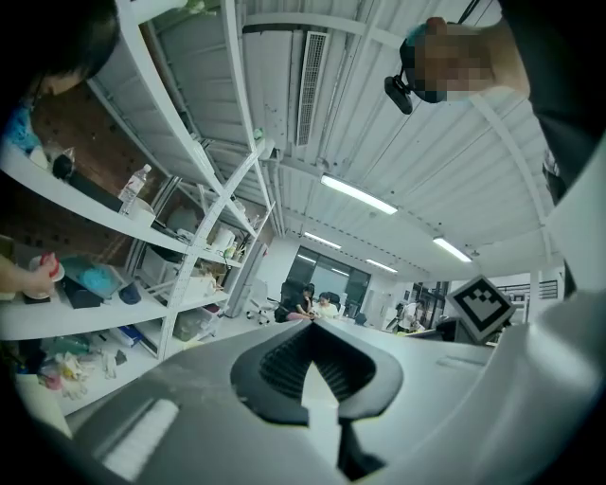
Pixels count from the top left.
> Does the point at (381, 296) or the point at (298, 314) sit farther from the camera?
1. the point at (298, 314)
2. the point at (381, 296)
2
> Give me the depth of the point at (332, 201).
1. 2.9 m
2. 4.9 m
1
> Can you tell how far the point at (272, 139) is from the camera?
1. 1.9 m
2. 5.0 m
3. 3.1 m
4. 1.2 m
4
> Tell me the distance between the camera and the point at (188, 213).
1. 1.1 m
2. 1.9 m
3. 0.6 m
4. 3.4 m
1
